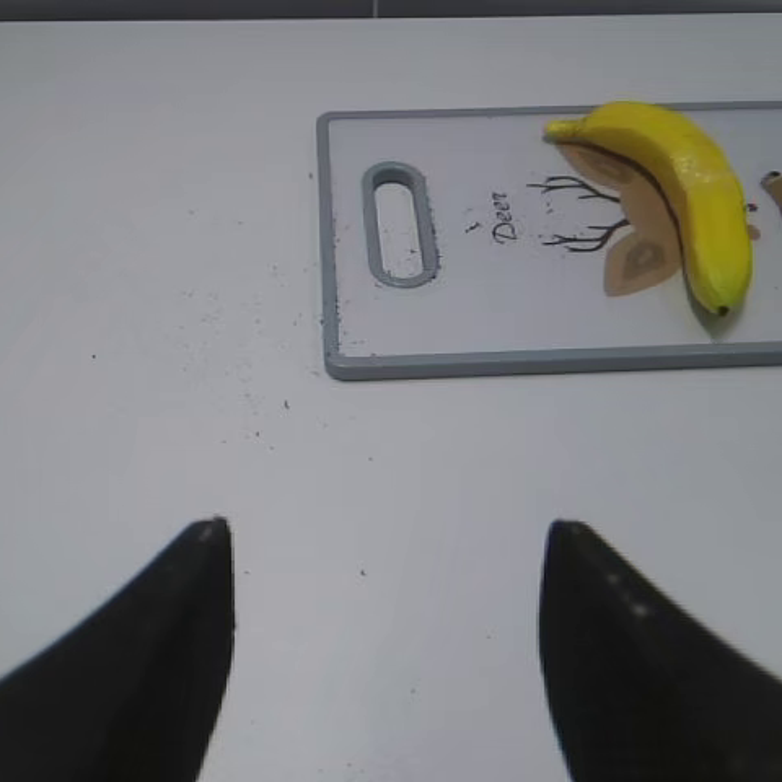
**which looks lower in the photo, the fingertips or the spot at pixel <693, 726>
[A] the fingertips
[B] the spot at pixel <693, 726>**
B

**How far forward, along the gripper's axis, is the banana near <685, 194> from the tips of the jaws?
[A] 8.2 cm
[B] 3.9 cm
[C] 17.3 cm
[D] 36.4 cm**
D

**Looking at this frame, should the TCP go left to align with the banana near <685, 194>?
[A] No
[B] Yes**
A

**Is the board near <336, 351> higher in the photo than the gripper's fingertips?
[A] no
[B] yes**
B

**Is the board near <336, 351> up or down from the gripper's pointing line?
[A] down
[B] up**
A

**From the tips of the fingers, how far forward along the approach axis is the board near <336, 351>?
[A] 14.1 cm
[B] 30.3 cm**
B

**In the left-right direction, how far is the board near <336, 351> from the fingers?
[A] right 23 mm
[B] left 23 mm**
B

